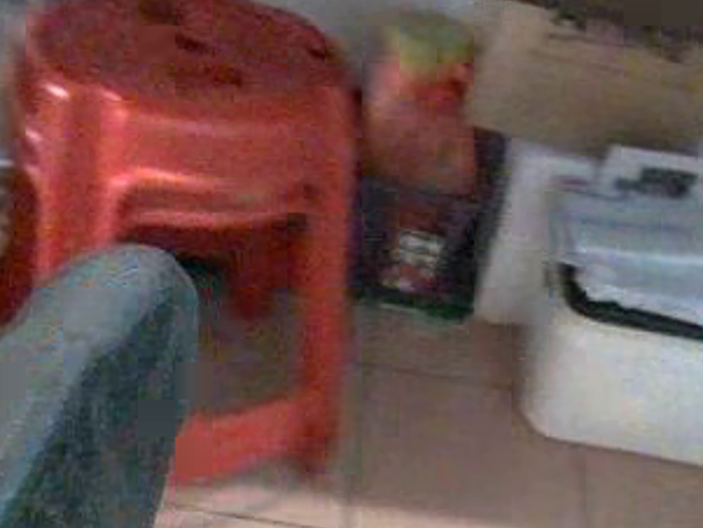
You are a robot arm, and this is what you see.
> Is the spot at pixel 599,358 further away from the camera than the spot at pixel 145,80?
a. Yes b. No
a
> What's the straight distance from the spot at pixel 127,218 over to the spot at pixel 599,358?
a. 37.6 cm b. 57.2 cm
b
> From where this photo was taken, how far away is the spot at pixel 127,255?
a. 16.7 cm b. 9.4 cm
b
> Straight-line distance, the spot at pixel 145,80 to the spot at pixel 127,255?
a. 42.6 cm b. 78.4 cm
b
